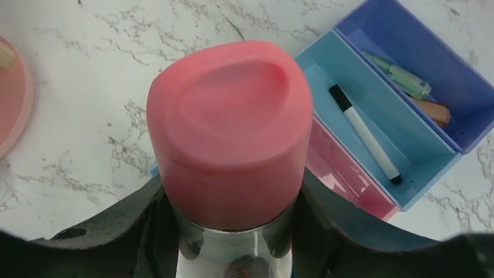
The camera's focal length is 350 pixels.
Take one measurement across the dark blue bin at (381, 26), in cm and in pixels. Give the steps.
True size ≈ 16.8 cm
Edges: (358, 7), (489, 130)
Size in the image = √((489 − 358)² + (130 − 7)²) = 180 px
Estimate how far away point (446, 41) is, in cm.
41.1
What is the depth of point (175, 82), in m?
0.088
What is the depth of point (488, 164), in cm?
37.3
